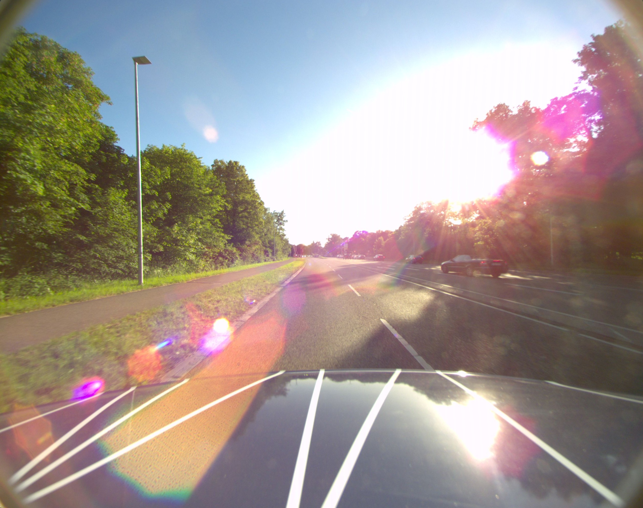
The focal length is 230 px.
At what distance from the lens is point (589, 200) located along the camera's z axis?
14714mm

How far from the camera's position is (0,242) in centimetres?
736

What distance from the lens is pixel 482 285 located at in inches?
413

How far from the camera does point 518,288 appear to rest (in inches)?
377

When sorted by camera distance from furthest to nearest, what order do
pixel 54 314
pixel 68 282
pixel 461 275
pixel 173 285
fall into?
pixel 461 275
pixel 173 285
pixel 68 282
pixel 54 314

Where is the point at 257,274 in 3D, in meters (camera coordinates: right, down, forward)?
(-5.63, 1.54, 19.48)

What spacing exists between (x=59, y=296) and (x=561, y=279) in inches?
919

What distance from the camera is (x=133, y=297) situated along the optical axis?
8779 mm

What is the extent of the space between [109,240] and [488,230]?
123 ft

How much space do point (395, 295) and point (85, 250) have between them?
13.5 metres

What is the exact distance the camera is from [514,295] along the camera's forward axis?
8.04m

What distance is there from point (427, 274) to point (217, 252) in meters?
17.4

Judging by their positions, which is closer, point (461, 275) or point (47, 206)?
point (47, 206)

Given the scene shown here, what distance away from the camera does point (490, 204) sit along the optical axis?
26.1 meters

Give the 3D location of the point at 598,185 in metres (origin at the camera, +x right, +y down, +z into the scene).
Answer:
(15.71, -4.02, 12.85)

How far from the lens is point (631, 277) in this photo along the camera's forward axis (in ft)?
43.6

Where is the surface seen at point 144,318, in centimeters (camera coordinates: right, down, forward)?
(-488, 167, 616)

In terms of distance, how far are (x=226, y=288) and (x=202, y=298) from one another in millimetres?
2574

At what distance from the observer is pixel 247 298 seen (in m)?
8.91

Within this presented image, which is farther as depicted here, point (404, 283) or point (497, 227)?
point (497, 227)

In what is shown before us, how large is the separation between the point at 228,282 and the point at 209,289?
2.90m

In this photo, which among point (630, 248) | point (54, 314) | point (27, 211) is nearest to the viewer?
point (54, 314)

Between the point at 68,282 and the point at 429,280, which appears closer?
the point at 68,282
